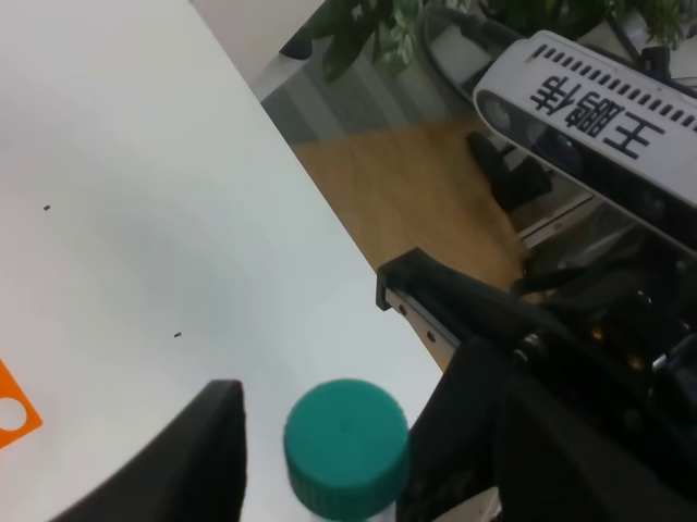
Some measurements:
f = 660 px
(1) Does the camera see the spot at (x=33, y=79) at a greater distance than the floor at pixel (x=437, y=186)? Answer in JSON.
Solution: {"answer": false}
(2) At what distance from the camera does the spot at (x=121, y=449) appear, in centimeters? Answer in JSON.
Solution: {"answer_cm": 39.8}
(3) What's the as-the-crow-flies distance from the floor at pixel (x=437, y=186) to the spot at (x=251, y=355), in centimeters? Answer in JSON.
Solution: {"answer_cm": 249.7}
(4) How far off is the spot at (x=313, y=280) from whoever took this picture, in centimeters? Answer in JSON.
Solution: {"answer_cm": 64.6}
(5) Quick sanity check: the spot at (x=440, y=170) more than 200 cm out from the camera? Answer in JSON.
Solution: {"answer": true}
